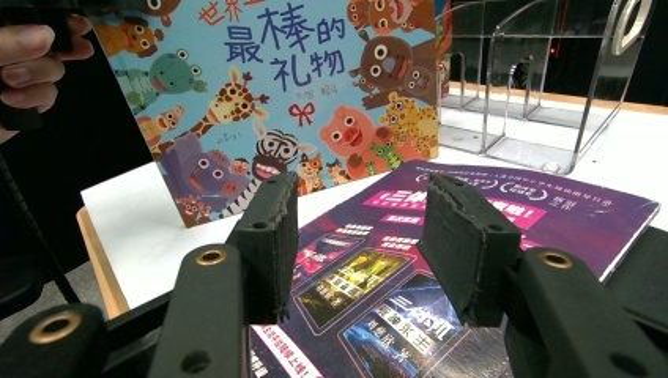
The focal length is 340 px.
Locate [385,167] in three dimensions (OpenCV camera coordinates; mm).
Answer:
(54, -22, 354)

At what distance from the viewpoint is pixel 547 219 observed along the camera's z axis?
0.197 m

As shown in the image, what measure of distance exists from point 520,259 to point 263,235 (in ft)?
0.177

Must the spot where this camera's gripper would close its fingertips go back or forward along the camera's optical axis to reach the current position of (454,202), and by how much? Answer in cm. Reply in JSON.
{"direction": "back", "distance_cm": 2.5}

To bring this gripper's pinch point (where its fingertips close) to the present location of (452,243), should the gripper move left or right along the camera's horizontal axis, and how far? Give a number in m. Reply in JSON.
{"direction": "right", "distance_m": 0.021}

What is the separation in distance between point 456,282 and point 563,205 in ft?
0.534

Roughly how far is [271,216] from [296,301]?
0.432 ft

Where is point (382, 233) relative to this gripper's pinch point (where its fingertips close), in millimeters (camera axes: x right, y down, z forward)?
(24, 24, 119)

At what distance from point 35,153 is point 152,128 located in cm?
109.9

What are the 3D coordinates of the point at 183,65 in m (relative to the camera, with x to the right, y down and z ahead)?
(-0.119, -0.098, 0.270)

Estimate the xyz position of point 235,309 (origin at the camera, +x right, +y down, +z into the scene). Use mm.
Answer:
(-16, 19, 55)

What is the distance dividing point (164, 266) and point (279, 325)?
157 mm

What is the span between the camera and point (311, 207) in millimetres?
326

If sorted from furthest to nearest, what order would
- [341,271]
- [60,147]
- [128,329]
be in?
[60,147] → [341,271] → [128,329]

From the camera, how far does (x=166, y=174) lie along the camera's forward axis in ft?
0.998

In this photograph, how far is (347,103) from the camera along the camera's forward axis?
0.315 m

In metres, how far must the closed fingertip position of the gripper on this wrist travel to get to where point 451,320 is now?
0.082

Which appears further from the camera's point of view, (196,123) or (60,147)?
(60,147)

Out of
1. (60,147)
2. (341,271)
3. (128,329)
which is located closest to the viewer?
(128,329)

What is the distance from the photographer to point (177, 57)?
267 millimetres

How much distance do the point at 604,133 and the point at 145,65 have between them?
0.435 metres

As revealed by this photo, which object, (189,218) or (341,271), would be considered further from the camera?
(189,218)

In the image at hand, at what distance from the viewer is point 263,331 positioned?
0.592ft

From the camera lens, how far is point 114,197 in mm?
408

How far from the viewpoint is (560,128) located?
0.371 m

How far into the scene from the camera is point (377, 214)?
259mm
